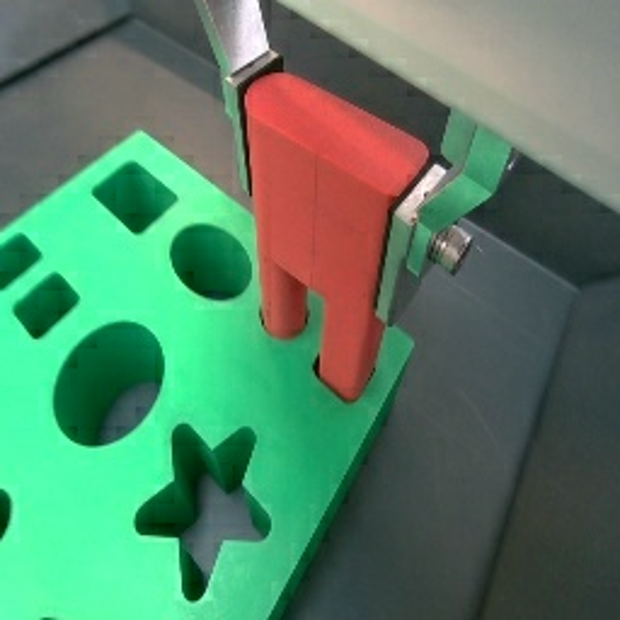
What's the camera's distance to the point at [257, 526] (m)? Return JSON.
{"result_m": 0.188}

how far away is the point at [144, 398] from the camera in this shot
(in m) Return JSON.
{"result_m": 0.240}

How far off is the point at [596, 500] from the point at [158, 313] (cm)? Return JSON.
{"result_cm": 23.8}

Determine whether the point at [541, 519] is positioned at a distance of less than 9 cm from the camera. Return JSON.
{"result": false}

